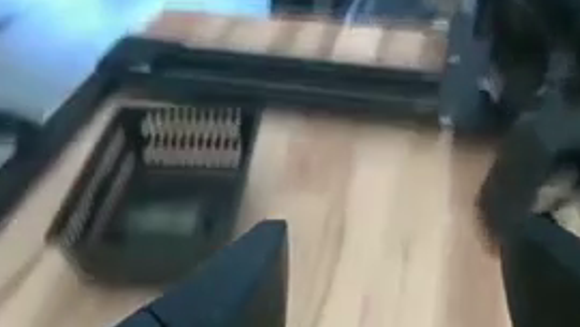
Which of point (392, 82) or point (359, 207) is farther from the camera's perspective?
point (392, 82)

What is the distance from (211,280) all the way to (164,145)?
19.39 inches

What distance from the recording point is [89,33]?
2.632m

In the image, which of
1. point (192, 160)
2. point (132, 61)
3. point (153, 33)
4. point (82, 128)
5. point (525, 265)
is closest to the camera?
point (525, 265)

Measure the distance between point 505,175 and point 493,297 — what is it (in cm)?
26.2

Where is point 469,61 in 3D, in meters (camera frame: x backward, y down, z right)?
(-0.630, -0.094, 0.166)

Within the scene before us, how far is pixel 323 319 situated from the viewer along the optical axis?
0.440m

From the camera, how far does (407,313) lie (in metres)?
0.441

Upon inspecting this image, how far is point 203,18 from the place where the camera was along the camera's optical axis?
787mm

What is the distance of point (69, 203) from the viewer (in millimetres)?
463

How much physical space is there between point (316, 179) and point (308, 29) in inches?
10.38

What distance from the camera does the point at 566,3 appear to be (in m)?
0.265

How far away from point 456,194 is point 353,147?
100 millimetres

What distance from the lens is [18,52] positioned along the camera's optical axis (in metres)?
2.540

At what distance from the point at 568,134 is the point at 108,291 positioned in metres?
0.348

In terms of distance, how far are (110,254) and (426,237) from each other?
0.214 meters

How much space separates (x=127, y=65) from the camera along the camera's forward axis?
667 millimetres

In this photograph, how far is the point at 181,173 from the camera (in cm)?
55.9

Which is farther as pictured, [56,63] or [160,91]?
[56,63]

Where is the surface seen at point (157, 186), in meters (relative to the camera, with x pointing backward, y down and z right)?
(-0.549, 0.017, -0.101)

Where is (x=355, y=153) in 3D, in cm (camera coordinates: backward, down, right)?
(-57.7, -0.8, 5.5)

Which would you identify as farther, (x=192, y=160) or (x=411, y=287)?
(x=192, y=160)

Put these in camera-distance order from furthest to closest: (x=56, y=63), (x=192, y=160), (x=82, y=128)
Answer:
(x=56, y=63) > (x=82, y=128) > (x=192, y=160)
